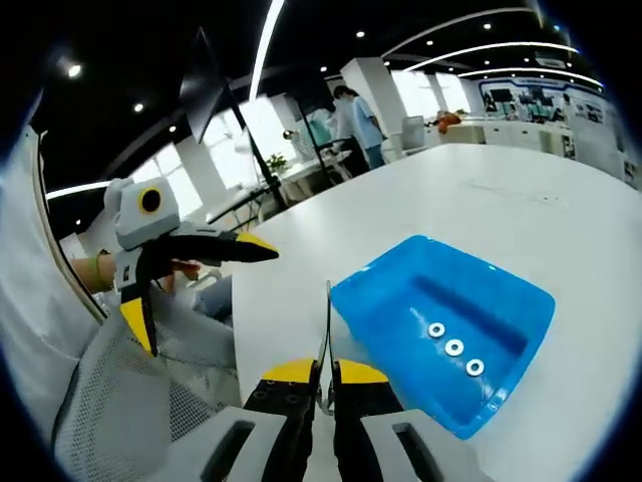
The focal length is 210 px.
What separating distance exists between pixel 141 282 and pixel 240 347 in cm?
15.0

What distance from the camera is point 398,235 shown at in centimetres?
32.9

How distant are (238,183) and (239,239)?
4068 mm

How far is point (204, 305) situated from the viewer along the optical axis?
0.867 metres

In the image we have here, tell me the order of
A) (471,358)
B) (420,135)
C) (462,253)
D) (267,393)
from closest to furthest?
(267,393) → (471,358) → (462,253) → (420,135)

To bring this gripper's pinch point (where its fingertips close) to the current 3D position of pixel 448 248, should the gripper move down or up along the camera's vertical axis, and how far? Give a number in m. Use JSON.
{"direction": "up", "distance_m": 0.070}

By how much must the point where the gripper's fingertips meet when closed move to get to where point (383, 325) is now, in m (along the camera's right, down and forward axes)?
(0.056, 0.007, 0.071)

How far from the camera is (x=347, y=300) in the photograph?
0.652 feet

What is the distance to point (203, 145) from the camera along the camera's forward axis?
316.1 cm

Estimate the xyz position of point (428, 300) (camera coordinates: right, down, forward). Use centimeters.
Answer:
(11.0, 4.6, 19.8)

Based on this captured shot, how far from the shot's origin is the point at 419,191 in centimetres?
45.0

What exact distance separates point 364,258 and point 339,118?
2268 mm

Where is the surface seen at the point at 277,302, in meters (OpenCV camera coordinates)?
(-0.068, 0.067, 0.300)

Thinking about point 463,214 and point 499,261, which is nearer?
point 499,261

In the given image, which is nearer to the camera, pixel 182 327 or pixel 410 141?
pixel 182 327

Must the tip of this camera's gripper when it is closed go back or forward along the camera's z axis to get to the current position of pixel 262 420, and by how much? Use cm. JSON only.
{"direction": "back", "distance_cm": 7.7}

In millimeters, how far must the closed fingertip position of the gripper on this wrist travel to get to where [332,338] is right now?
89

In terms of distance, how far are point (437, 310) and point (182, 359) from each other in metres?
0.287

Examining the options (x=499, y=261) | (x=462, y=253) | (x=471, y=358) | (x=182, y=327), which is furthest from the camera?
(x=182, y=327)

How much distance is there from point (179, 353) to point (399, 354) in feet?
0.790

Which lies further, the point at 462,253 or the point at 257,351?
the point at 257,351

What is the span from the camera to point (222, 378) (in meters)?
0.206

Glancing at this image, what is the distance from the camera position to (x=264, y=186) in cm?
74.4

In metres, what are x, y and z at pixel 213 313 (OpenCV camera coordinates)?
(-0.521, 0.268, 0.878)

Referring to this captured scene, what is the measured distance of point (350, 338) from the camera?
0.203m

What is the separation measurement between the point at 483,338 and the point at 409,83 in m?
5.587

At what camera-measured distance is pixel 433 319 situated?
177 mm
